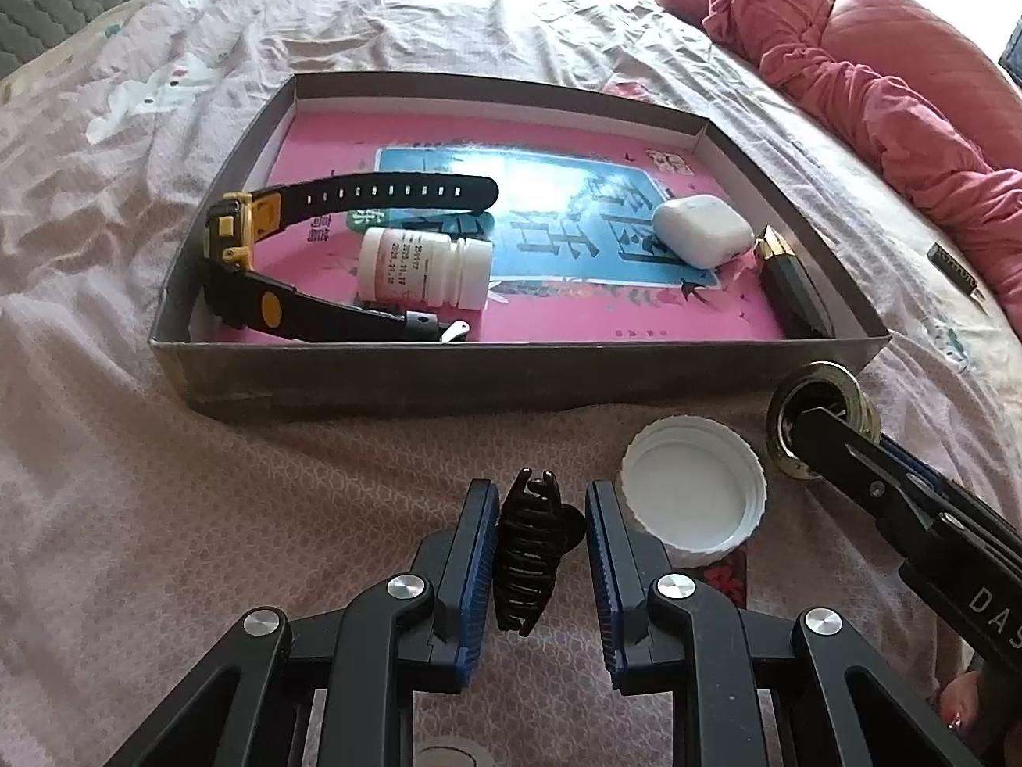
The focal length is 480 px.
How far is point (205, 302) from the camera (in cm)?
13.6
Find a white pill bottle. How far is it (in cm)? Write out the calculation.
Position in the image: (422, 268)
Edge pixels: (357, 263), (489, 281)
Span in the image = sqrt((489 - 357)**2 + (281 - 263)**2) = 133 px
True span ~ 4.6 cm
Distance = focal length * true span / span in the image = 480 * 4.6 / 133 = 16.6 cm
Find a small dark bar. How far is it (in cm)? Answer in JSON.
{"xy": [955, 274], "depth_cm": 40.4}
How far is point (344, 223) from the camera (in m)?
0.193
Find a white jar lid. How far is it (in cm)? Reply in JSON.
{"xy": [692, 499], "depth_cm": 14.2}
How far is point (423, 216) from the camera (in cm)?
20.7
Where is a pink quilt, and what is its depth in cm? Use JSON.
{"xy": [907, 98], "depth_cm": 51.2}
